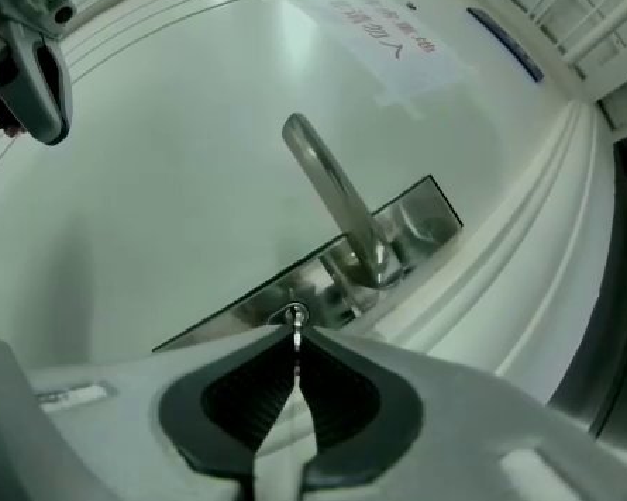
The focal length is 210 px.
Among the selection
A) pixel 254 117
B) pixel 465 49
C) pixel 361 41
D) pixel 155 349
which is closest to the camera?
pixel 155 349

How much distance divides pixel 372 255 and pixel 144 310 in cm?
20.3

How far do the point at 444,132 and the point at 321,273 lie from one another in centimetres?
23.3

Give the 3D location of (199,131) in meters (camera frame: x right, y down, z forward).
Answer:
(-0.119, -0.122, 0.182)

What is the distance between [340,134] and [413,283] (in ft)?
0.546

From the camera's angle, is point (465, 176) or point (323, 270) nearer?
point (323, 270)

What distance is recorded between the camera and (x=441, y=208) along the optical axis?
20.8cm

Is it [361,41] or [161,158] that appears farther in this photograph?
[361,41]

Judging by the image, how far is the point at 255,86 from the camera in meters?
0.193

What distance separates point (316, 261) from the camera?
0.186 m

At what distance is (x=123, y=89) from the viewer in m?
0.169

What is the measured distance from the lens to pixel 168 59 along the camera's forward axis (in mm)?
180

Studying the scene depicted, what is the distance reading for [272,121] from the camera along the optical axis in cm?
19.3

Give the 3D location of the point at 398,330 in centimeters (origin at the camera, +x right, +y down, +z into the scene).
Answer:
(7.3, 7.0, 17.9)

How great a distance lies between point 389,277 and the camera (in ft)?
0.439

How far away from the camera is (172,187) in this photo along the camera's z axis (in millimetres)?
175

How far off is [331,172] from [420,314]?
14.6cm

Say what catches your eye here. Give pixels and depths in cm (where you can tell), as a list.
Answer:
- round keyhole (295, 315): 17.6 cm
- thin metal key (295, 345)
- lever (331, 189): 12.8 cm
